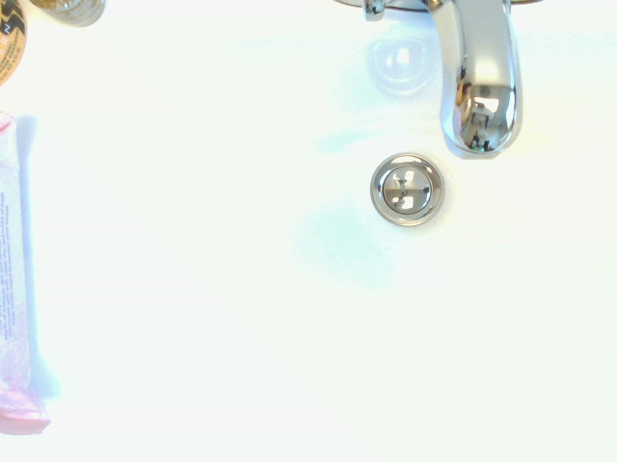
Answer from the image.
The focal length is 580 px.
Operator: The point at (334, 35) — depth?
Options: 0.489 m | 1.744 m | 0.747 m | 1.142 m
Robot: 0.489 m
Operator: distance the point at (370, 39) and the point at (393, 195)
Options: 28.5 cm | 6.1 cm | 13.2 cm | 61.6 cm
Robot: 13.2 cm
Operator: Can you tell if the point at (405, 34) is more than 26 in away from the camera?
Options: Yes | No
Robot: No
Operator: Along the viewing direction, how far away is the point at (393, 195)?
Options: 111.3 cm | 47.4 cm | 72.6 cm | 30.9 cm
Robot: 47.4 cm
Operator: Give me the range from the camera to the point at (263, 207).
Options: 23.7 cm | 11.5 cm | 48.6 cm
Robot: 48.6 cm
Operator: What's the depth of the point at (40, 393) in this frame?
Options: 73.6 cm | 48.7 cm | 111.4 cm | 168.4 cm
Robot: 48.7 cm
